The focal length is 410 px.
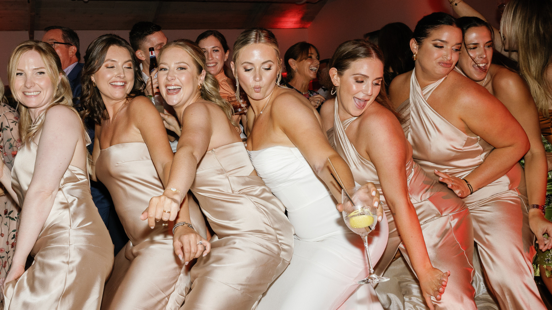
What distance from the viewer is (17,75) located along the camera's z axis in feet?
7.84

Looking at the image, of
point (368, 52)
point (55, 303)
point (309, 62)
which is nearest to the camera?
point (55, 303)

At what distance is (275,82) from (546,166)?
1.99 m

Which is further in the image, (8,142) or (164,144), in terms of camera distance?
(8,142)

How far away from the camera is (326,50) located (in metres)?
10.8

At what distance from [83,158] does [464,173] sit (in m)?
2.44

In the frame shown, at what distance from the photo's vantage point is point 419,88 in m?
2.83

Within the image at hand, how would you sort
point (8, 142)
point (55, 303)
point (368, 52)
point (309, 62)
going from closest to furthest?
point (55, 303) → point (368, 52) → point (8, 142) → point (309, 62)

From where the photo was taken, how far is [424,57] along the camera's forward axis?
2.77 meters

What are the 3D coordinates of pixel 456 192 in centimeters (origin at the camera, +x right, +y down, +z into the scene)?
(116, 24, 262)

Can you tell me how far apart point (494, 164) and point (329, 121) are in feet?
3.60

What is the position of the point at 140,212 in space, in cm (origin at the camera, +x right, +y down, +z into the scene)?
(-79, 33, 237)

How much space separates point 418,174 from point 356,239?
74 cm

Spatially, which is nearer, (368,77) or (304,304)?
(304,304)

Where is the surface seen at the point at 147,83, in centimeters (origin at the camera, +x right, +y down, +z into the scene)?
(-105, -58, 332)

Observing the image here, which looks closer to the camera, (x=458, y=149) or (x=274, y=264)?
(x=274, y=264)

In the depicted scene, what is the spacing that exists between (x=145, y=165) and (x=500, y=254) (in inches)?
87.9

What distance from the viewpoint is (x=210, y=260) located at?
2.04m

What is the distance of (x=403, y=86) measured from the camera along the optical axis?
305 centimetres

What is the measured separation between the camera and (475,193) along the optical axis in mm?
2775

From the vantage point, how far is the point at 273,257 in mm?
2086

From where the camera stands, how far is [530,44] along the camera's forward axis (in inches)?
115

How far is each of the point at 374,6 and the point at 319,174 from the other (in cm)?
798
